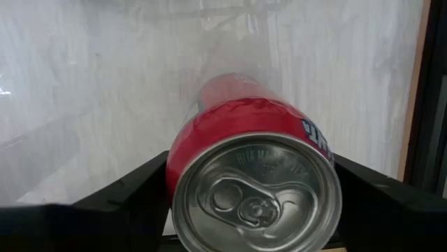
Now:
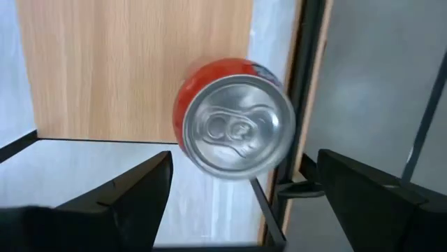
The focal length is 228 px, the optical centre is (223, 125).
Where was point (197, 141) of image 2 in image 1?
moved
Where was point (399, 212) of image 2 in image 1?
on the gripper
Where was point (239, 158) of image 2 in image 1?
moved
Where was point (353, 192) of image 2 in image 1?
on the gripper
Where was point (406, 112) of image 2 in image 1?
out of view
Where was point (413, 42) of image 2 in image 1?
out of view
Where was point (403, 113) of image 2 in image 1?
out of view
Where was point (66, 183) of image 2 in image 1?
[85, 94]
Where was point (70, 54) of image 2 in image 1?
out of view
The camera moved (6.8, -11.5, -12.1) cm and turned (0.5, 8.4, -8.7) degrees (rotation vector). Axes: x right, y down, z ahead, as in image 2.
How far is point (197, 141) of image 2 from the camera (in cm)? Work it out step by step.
Same point in image 1: it moved, so can't triangulate
Estimated depth ≈ 11.0 cm
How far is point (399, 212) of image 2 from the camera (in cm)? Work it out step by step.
Same point in image 1: it moves with the camera, so can't triangulate
Estimated depth ≈ 6.4 cm
